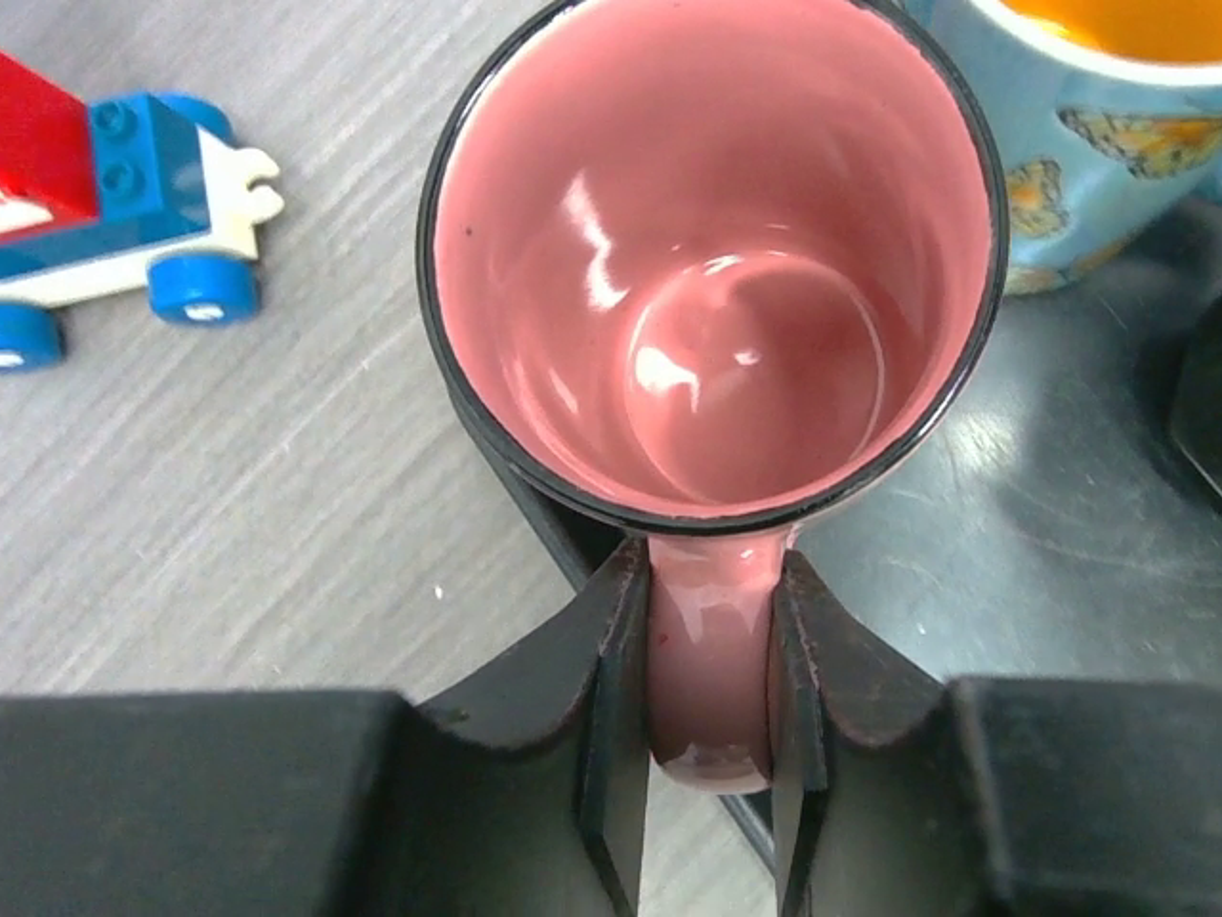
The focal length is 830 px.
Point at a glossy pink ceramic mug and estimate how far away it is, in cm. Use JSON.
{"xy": [713, 247], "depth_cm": 14.7}
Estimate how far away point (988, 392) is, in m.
0.228
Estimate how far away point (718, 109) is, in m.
0.127
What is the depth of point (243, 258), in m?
0.239
